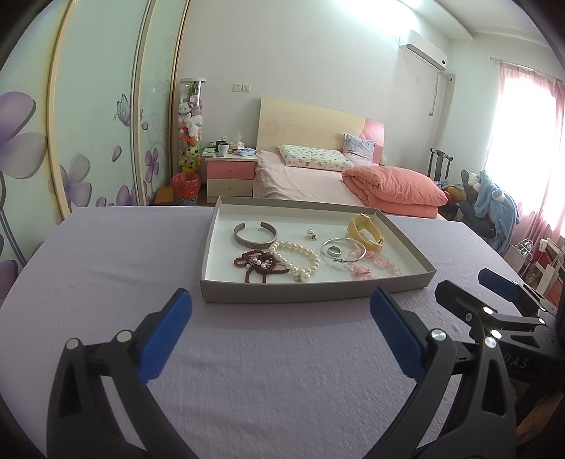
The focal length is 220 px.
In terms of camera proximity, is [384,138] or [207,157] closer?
[207,157]

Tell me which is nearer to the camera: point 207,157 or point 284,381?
point 284,381

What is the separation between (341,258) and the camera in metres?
0.33

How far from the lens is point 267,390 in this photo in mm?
148

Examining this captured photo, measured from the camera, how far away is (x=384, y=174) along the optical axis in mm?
1294

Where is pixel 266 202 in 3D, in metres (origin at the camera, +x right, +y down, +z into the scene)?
(-0.028, -0.052, 0.393)

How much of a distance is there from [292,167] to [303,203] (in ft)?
4.75

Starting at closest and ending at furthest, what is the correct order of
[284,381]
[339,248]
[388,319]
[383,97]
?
[388,319], [284,381], [339,248], [383,97]

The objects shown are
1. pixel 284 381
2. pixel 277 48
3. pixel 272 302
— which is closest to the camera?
pixel 284 381

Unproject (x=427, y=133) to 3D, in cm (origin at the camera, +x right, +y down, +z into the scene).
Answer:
(212.5, -141.2, 241.1)

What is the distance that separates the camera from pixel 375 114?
2.15 m

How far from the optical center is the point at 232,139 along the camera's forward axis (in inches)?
79.11

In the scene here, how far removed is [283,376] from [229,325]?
0.07 m

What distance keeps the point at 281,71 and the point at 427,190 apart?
5.659ft

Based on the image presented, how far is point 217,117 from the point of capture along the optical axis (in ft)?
6.14

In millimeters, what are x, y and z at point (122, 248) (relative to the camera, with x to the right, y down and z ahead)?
(-240, 26, 264)

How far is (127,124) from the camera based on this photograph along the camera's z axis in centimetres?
93.6

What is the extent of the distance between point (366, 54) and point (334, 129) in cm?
108.4

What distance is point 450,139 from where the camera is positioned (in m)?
2.19

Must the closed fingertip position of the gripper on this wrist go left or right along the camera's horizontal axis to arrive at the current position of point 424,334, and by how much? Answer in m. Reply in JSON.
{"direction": "right", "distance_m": 0.055}

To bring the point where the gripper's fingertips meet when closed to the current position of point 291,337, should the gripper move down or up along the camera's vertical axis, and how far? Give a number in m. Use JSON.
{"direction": "down", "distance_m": 0.073}

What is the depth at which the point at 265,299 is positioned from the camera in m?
0.23

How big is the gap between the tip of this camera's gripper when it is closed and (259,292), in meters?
0.10

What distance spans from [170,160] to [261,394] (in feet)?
7.39

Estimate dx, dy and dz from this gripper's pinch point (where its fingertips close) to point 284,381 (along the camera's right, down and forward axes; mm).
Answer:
(3, 98, 26)

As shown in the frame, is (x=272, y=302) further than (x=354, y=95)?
No

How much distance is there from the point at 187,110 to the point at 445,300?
206.9 cm
